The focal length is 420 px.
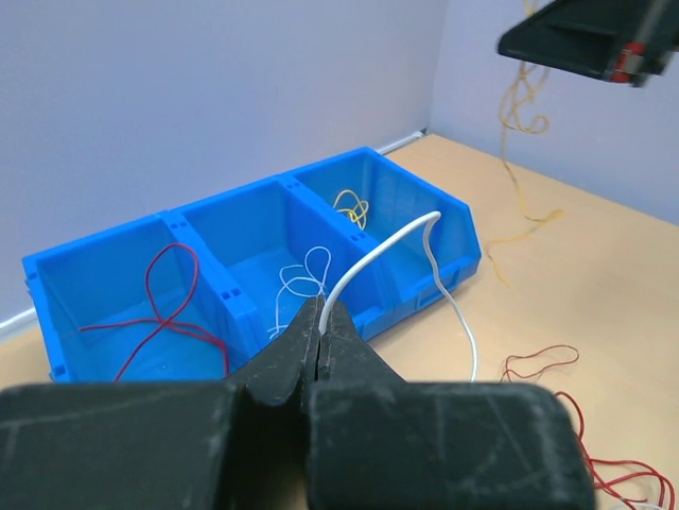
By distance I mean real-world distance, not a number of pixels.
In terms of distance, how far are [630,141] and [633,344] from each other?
393 mm

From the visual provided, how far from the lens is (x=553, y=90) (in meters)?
0.751

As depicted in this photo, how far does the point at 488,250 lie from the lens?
622mm

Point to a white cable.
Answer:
(382, 250)

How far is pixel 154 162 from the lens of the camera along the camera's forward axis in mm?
551

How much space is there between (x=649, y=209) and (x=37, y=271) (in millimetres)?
902

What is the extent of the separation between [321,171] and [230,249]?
16.7 centimetres

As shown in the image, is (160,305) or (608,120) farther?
(608,120)

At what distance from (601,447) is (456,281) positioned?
225 mm

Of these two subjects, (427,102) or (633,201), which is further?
(427,102)

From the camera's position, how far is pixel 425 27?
2.658 feet

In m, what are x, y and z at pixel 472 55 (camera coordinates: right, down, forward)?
(0.262, -0.412, 0.828)

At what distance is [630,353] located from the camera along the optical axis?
0.481 metres

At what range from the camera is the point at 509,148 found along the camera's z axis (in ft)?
2.812

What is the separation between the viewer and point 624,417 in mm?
420

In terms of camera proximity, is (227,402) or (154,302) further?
(154,302)

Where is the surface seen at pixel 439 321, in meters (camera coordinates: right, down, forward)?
(0.121, 0.075, 0.515)

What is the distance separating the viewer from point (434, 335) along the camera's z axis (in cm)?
49.9
